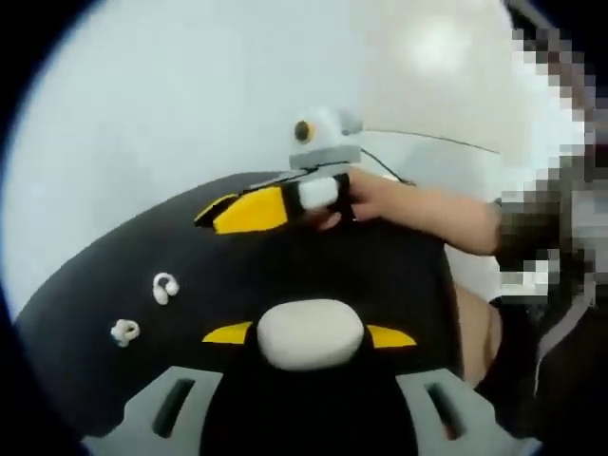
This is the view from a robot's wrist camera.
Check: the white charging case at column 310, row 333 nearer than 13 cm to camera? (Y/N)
Y
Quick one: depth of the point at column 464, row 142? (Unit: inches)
17.4 in
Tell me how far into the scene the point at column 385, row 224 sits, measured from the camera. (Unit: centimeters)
27.2 cm
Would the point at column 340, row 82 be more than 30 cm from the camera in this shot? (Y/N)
Y
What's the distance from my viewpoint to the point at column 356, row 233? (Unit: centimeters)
25.4 cm
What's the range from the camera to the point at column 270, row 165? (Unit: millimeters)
723 mm
